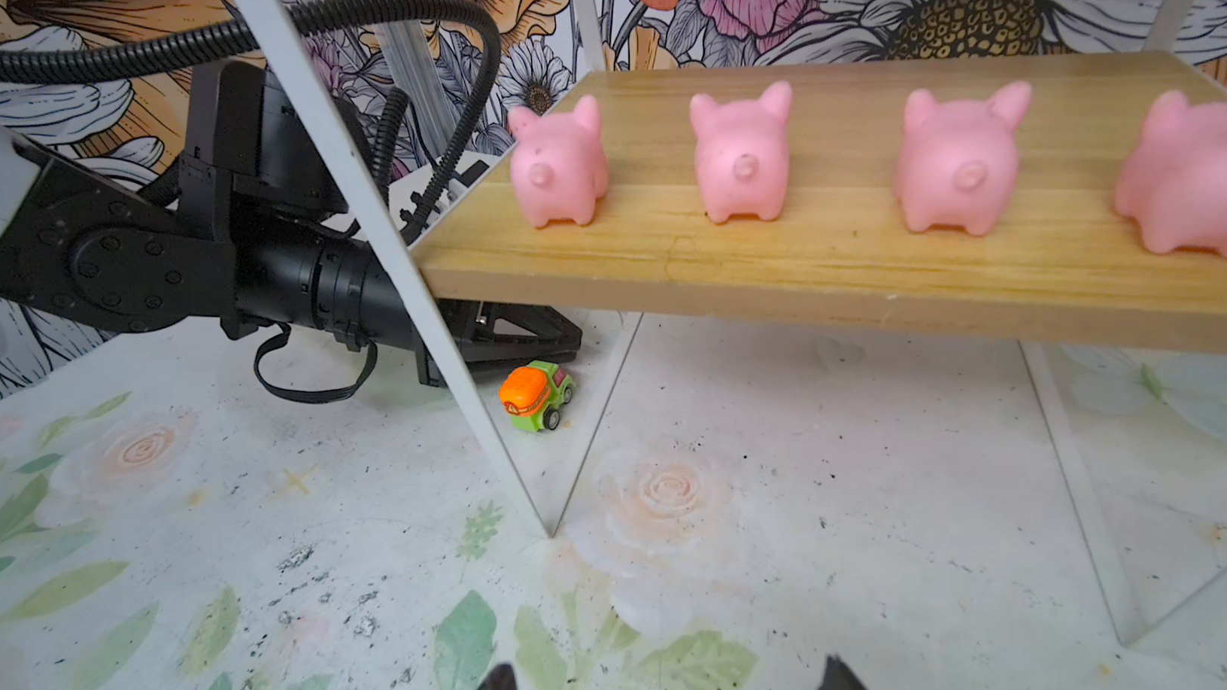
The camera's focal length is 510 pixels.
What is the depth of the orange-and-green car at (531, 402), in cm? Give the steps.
True size ≈ 4.6 cm
Edges: (520, 429), (550, 362)
Size in the image = √((550 − 520)² + (429 − 362)²) = 73 px
Depth = focal length × true size / size in the image = 510 × 4.6 / 73 = 32.1 cm
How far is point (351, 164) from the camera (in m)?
0.143
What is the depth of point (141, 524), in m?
0.318
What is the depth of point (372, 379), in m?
0.389
